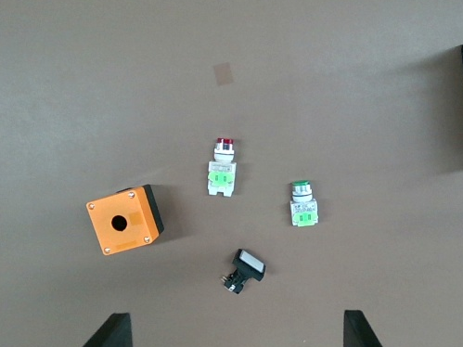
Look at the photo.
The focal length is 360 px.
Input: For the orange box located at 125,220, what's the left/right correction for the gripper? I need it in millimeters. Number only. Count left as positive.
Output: 179
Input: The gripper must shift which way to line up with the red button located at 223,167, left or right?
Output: left
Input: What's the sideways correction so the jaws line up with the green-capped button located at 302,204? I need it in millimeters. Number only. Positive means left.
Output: -67
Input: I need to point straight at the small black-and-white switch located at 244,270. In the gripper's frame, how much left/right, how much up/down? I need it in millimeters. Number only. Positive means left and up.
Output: (17, -97)
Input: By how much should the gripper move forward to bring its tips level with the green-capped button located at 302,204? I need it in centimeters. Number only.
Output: 35.5
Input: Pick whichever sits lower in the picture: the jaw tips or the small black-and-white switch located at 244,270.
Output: the jaw tips
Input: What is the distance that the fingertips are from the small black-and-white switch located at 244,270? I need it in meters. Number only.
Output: 0.372
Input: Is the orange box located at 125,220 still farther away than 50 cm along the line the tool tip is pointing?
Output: no
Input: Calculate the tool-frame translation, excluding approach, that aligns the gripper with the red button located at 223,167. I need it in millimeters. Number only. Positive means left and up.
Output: (46, 55)
